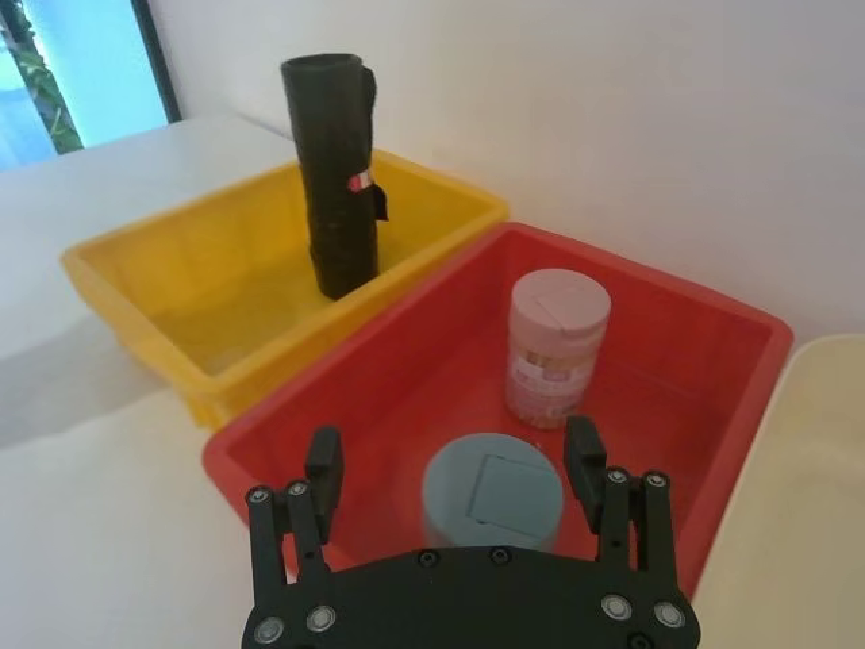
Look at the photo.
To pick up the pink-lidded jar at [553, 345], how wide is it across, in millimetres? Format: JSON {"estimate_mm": 46}
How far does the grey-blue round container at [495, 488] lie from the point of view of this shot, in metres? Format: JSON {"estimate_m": 0.186}
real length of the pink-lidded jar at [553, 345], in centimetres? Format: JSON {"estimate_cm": 8.8}
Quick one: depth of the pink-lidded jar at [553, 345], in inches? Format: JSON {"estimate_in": 10.3}
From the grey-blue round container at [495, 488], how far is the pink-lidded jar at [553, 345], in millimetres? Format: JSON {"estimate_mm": 96}
